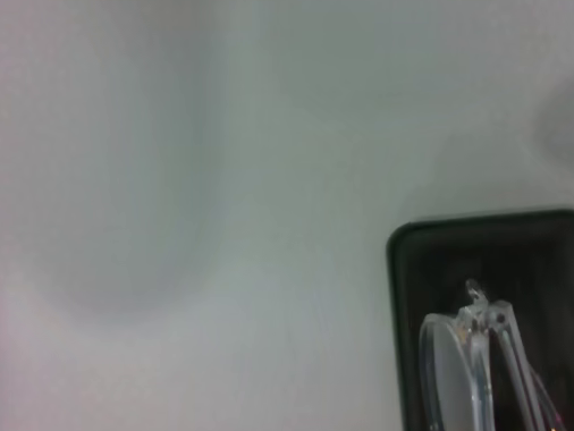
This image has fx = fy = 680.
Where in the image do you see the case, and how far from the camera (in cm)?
(483,243), 22.7 centimetres
